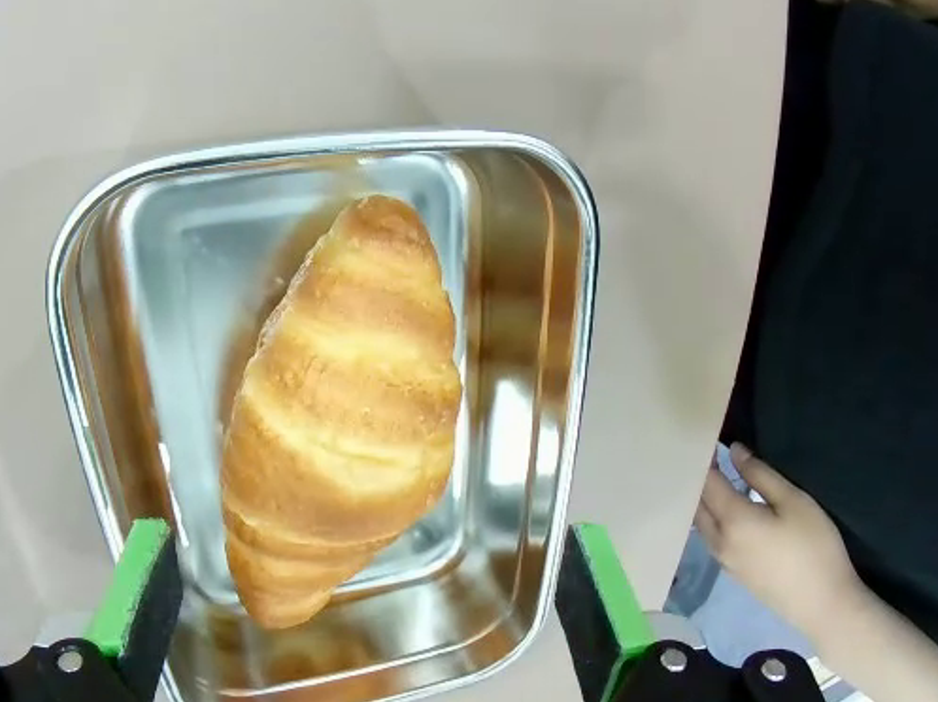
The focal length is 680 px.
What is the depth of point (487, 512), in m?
0.232
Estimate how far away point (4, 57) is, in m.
0.154
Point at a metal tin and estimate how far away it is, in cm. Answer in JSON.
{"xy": [531, 444], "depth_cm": 20.1}
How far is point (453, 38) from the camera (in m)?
0.185
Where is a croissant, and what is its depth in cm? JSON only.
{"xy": [342, 406], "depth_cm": 17.2}
